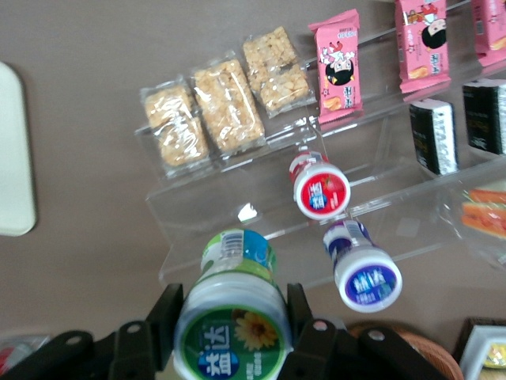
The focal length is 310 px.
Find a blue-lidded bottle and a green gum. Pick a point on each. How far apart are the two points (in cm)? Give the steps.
Blue-lidded bottle: at (362, 265), depth ≈ 25.8 cm
Green gum: at (231, 321), depth ≈ 13.2 cm
Difference in the image plane ≈ 10.1 cm
Depth difference = 25.8 - 13.2 = 12.6 cm
Total distance = √(difference in the image plane² + depth difference²) = √(10.1² + 12.6²) = 16.1 cm
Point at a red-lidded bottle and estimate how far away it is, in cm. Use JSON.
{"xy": [319, 184], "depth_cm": 30.0}
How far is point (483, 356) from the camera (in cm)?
52.5
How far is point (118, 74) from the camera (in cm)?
42.8
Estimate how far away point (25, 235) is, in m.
0.507
